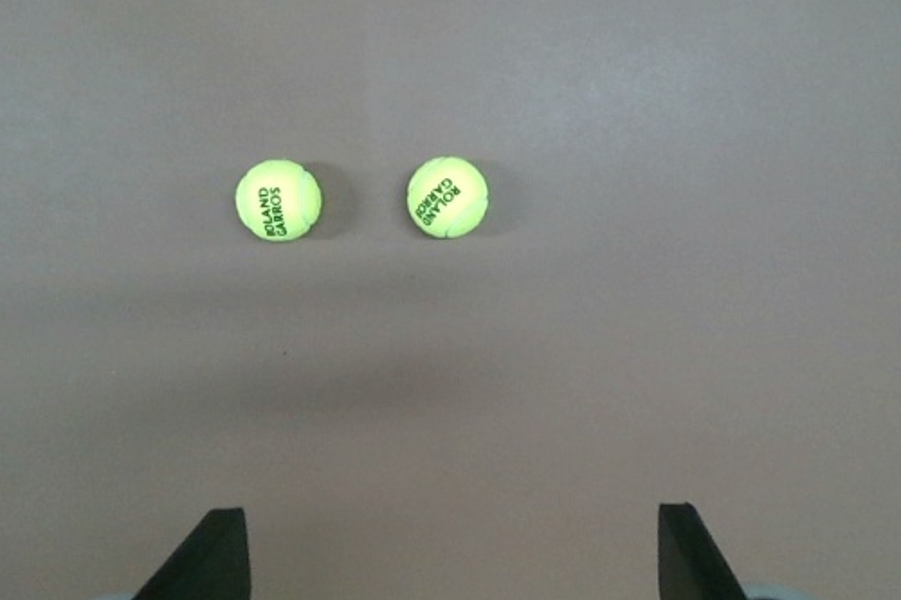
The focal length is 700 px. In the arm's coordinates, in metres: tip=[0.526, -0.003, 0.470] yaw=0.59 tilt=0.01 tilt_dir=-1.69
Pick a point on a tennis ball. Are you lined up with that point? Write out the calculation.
Tennis ball: at (445, 188)
Where the gripper would land: (486, 265)
Offset right in the picture ~ -0.031 m
Offset up in the picture ~ 0.071 m
Picture right, in the arm's axes = (cos(yaw), sin(yaw)) = (cos(0.59), sin(0.59)) = (0.831, 0.556)
Picture up, in the arm's axes = (-sin(yaw), cos(yaw)) = (-0.556, 0.831)
Move = offset right * picture right + offset up * picture up = -0.031 * (0.831, 0.556) + 0.071 * (-0.556, 0.831) = (-0.065, 0.042) m
New position = tip + move = (0.526, -0.003) + (-0.065, 0.042) = (0.461, 0.039) m
Length of the move = sqrt((-0.065)**2 + 0.042**2) = 0.077 m
Lined up (within 0.02 m)? 0.077 >= 0.02, so no
